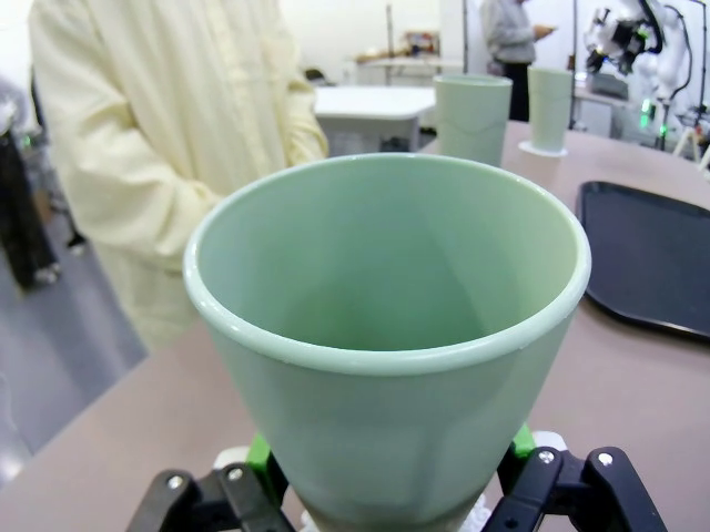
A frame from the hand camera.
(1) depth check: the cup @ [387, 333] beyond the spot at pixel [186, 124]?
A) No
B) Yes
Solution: A
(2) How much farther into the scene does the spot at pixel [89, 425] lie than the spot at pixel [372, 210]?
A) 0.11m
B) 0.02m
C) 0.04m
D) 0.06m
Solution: A
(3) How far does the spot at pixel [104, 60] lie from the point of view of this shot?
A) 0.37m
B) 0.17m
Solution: A
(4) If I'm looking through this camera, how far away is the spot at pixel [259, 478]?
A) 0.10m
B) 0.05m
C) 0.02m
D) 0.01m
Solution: A
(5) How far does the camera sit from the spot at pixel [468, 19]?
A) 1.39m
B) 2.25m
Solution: B
